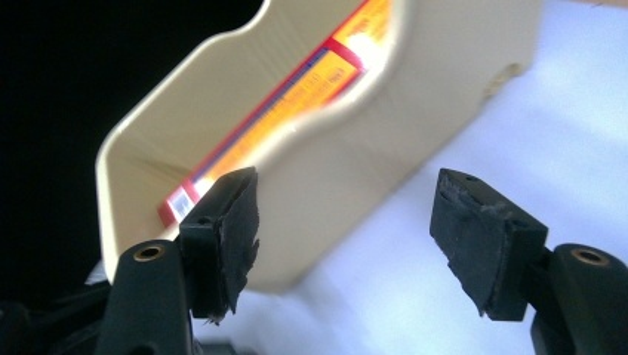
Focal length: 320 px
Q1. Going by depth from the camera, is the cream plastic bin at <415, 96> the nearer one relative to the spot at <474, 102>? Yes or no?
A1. yes

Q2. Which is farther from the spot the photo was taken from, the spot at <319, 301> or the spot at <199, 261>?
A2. the spot at <319, 301>

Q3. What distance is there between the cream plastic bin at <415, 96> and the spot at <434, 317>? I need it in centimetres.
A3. around 16.1 centimetres

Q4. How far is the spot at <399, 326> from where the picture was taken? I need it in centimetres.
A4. around 24.6 centimetres

